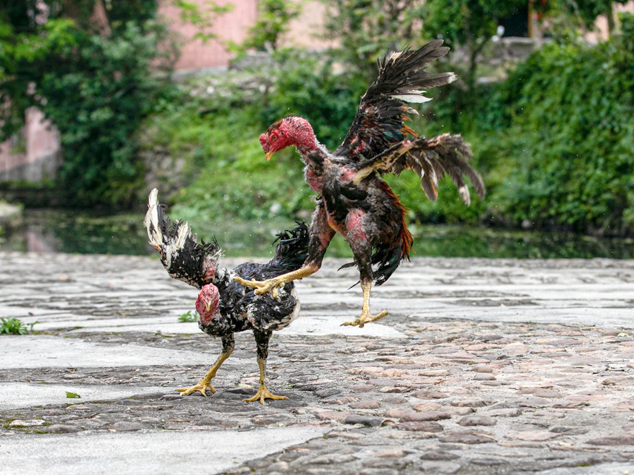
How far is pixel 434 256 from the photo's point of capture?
1162cm

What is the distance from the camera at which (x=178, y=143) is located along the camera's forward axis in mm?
21378

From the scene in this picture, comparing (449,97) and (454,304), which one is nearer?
(454,304)

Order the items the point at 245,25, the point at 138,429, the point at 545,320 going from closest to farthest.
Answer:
the point at 138,429 < the point at 545,320 < the point at 245,25

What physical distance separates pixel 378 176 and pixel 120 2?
67.7 ft

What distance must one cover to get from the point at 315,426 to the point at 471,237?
39.1 feet

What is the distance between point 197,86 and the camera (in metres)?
22.6

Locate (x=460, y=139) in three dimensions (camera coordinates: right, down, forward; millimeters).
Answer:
(686, -468, 4035)

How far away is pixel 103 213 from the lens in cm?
2158

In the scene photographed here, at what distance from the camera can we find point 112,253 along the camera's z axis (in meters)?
12.7

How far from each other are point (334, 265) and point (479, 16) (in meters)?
9.28

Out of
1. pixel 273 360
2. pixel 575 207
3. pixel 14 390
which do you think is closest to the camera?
pixel 14 390

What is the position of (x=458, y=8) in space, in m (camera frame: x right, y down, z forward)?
(2.91, -4.72, 17.42)

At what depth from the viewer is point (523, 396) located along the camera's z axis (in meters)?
3.67

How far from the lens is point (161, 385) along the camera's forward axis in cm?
416

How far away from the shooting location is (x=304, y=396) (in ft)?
12.9

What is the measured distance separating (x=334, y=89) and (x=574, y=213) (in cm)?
710

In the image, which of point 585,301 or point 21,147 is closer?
point 585,301

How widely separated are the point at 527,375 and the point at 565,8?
13631mm

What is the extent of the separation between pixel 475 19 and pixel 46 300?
1310 cm

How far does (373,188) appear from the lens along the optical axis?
4359 millimetres

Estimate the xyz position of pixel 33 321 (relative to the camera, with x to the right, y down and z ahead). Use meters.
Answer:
(-2.06, 0.61, 6.13)

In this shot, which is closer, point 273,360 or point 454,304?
point 273,360
